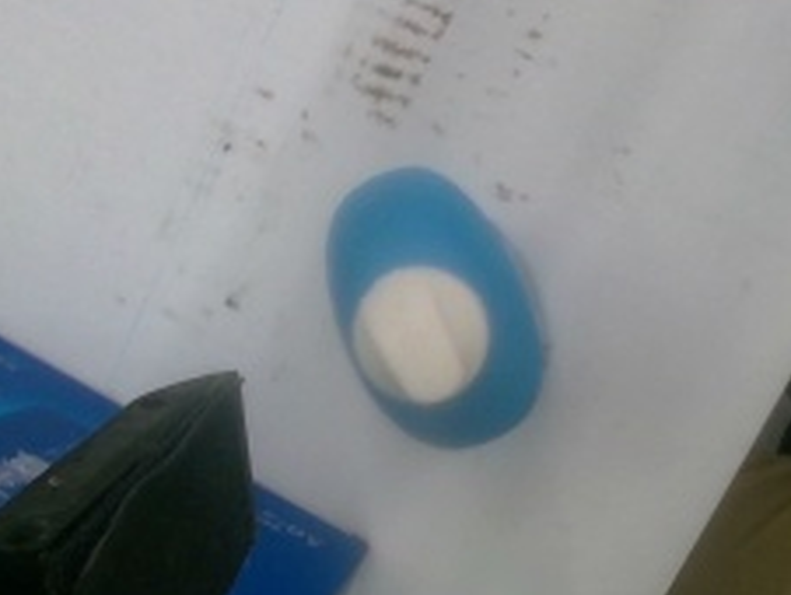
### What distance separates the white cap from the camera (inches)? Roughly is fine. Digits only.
7

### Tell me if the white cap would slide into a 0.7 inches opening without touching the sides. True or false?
False

